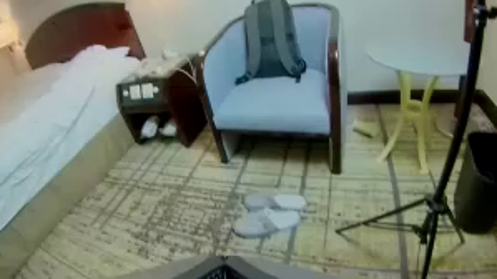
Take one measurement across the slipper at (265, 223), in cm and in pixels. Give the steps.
Real span ≈ 27.9 cm
Edges: (235, 223), (298, 223)
Span in the image = 298 − 235 = 63 px
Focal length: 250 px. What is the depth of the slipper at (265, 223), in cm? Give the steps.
Depth = focal length × real span ÷ span in the image = 250 × 27.9 ÷ 63 = 110.7 cm
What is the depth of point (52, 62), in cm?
261.7
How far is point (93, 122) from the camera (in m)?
1.639
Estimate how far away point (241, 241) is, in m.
1.042
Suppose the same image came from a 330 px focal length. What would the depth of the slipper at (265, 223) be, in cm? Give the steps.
Depth = focal length × real span ÷ span in the image = 330 × 27.9 ÷ 63 = 146.1 cm
